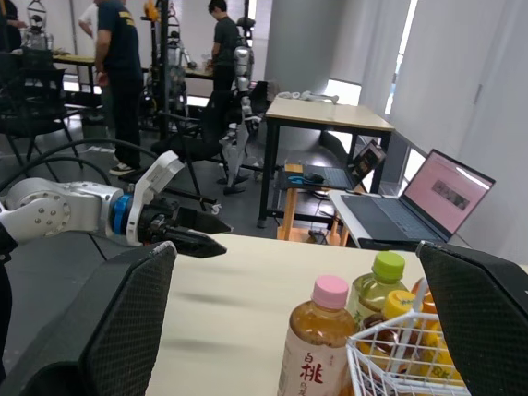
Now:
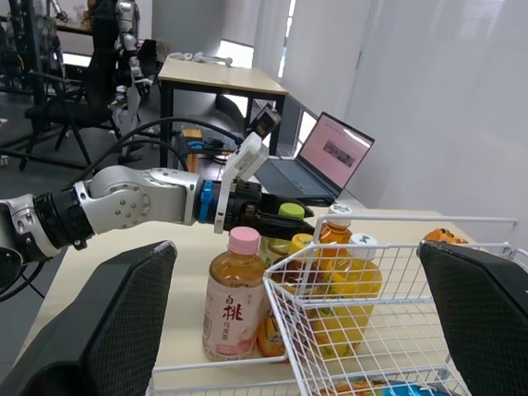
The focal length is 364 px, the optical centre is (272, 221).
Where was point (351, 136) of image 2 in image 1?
[465, 175]
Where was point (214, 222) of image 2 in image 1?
moved
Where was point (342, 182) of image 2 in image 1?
[453, 226]
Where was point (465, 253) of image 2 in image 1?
on the gripper
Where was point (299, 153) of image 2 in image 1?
[404, 192]
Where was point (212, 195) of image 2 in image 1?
moved
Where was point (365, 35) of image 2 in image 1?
[486, 66]
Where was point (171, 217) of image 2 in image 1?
moved
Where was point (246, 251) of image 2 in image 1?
[331, 304]
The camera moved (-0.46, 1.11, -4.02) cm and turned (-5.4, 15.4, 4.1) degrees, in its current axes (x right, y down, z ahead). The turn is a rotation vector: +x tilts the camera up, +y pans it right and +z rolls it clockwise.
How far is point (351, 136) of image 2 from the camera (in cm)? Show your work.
Same point in image 1: (465, 175)
Lens distortion: small
Without the rotation = (465, 175) rotated by (5.4, -15.4, -4.1) degrees = (351, 136)
Parallax in x = 351 - 351 = 0 px, too small to triangulate
Depth: about 116.6 cm
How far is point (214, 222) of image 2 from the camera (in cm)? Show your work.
Same point in image 1: it moved, so can't triangulate
Depth: about 41.1 cm
